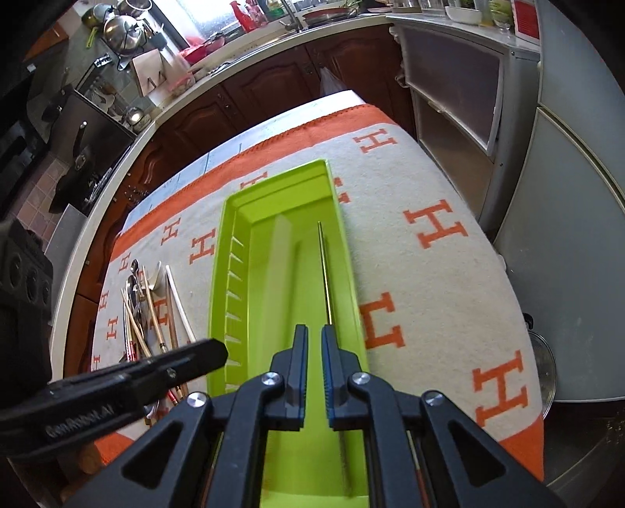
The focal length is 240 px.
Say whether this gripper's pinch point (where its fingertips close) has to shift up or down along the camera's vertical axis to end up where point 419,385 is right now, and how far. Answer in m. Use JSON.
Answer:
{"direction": "down", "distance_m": 0.045}

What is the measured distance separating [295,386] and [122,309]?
418 mm

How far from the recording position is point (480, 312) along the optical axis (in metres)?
0.146

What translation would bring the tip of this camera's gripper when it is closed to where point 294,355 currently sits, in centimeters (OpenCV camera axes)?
(-0.9, -0.1, -3.6)

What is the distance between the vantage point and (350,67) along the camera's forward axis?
69.2 centimetres

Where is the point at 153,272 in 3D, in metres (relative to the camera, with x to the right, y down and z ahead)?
(-0.256, 0.004, 0.321)

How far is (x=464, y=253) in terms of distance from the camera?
17.0 centimetres

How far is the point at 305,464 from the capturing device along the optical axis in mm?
138

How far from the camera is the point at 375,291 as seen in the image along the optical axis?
0.608 feet

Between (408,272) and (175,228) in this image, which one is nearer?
(408,272)

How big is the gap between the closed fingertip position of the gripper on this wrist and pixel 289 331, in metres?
0.070

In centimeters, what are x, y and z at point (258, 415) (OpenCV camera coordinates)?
(-1.7, 4.5, 6.2)

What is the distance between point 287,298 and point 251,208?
11.2 centimetres

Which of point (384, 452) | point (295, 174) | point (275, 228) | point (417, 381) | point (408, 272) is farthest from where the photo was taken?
point (275, 228)

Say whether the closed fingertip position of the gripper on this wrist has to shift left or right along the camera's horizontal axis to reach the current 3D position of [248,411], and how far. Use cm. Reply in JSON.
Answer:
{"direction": "left", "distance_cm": 2.1}

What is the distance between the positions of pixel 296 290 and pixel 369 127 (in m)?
0.249

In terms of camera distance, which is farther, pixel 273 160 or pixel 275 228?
pixel 273 160

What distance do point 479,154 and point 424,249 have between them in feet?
1.941

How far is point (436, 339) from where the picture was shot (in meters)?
0.151

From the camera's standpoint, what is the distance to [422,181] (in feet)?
0.709

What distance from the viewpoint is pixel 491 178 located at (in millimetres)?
494

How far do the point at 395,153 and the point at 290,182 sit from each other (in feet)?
0.428

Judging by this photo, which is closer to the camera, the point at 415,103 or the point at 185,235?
the point at 185,235

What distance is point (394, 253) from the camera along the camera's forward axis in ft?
0.637

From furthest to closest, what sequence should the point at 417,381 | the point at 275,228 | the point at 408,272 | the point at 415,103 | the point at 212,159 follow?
1. the point at 415,103
2. the point at 212,159
3. the point at 275,228
4. the point at 408,272
5. the point at 417,381

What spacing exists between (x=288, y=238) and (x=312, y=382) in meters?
0.140

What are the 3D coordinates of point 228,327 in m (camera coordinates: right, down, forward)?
(-0.071, 0.048, 0.189)
